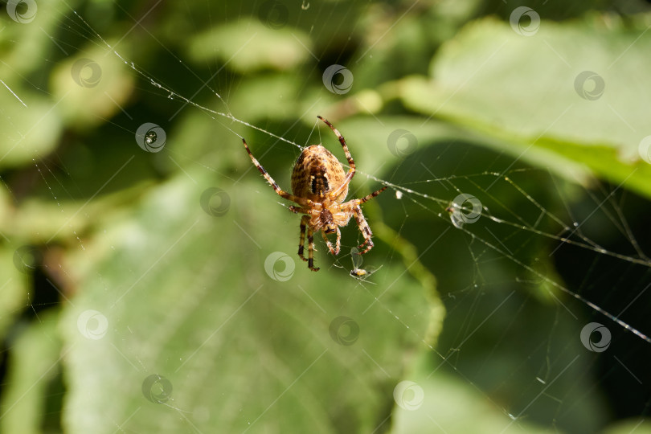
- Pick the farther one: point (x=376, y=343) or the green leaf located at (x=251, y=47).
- The green leaf located at (x=251, y=47).
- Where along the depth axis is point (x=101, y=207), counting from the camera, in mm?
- 242 millimetres.
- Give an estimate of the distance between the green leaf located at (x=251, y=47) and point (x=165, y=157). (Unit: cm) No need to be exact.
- 5 centimetres.
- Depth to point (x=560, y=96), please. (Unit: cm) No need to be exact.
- 23 centimetres.
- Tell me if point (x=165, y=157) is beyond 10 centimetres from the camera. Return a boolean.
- True
